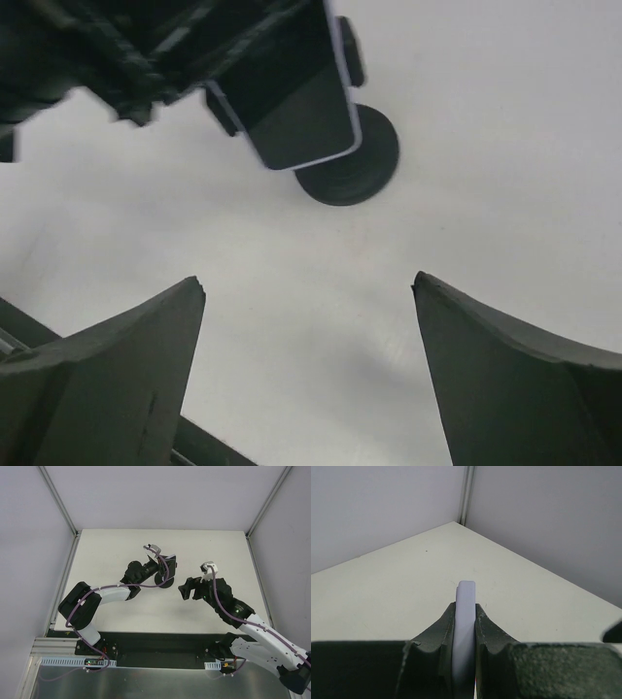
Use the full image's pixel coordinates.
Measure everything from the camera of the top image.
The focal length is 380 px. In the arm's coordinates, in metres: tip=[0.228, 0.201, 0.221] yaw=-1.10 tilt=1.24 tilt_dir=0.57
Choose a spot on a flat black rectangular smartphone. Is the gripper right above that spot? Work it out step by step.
Flat black rectangular smartphone: at (302, 107)
Where the gripper would land: (375, 333)
Error right in the picture ≈ -0.014 m
Error up in the picture ≈ 0.115 m
Picture right, in the arm's axes = (cos(yaw), sin(yaw)) = (cos(-1.10), sin(-1.10)) = (0.454, -0.891)
Picture up, in the arm's axes = (-sin(yaw), cos(yaw)) = (0.891, 0.454)
Move = error right * picture right + error up * picture up = -0.014 * (0.454, -0.891) + 0.115 * (0.891, 0.454) = (0.096, 0.065) m
New position = tip + move = (0.228, 0.201) + (0.096, 0.065) = (0.324, 0.266) m
Distance to move = sqrt(0.096^2 + 0.065^2) = 0.116 m
Lined up (within 0.02 m)? 0.116 >= 0.02, so no
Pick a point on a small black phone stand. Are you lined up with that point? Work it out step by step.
Small black phone stand: at (355, 167)
Where the gripper would land: (375, 333)
Error right in the picture ≈ -0.007 m
Error up in the picture ≈ 0.157 m
Picture right, in the arm's axes = (cos(yaw), sin(yaw)) = (cos(-1.10), sin(-1.10)) = (0.454, -0.891)
Picture up, in the arm's axes = (-sin(yaw), cos(yaw)) = (0.891, 0.454)
Move = error right * picture right + error up * picture up = -0.007 * (0.454, -0.891) + 0.157 * (0.891, 0.454) = (0.137, 0.078) m
New position = tip + move = (0.228, 0.201) + (0.137, 0.078) = (0.365, 0.279) m
Distance to move = sqrt(0.137^2 + 0.078^2) = 0.158 m
Lined up (within 0.02 m)? 0.158 >= 0.02, so no
